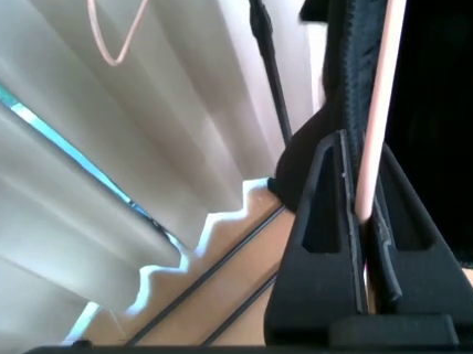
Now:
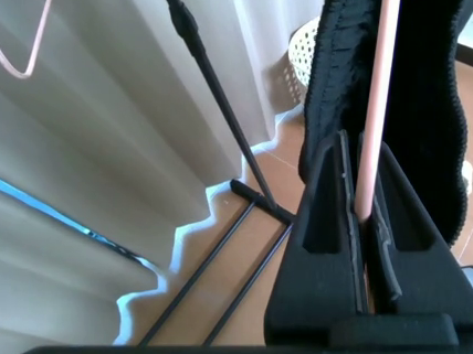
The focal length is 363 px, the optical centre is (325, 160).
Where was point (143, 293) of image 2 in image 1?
[165, 269]
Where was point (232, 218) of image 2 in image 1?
[263, 215]
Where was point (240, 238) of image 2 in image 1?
[266, 236]
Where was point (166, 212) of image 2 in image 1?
[202, 196]
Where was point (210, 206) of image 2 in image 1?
[244, 199]
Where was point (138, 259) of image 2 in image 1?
[168, 235]
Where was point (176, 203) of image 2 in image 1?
[213, 190]
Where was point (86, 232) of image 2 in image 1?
[127, 200]
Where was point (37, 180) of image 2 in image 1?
[94, 144]
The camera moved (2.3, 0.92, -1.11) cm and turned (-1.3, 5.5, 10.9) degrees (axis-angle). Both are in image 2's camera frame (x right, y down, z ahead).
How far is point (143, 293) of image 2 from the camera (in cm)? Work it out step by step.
Match in image 1: (165, 269)
Lens distortion: small
Corrected for the turn = (165, 269) rotated by (1.3, -5.5, -10.9) degrees = (147, 298)
Shift in y = 298 − 293 = 5 px, too small to triangulate
Depth by eye ≈ 117.2 cm
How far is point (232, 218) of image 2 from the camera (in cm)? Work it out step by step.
Match in image 1: (263, 215)
Lens distortion: small
Corrected for the turn = (263, 215) rotated by (1.3, -5.5, -10.9) degrees = (238, 222)
Shift in x = 238 − 232 = 6 px, too small to triangulate
Depth by eye ≈ 128.0 cm
